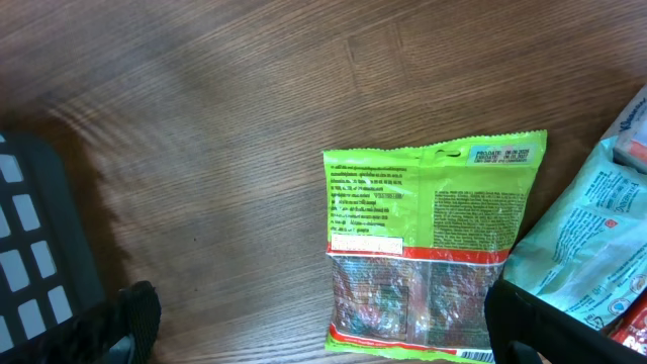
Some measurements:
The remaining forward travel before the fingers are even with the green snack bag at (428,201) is 12.0 cm.
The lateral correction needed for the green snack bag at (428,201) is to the right.
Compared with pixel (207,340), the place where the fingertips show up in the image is higher.
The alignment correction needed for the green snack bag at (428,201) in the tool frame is 6.9 cm right and 3.5 cm down.
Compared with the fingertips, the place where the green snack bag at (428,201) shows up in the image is higher.
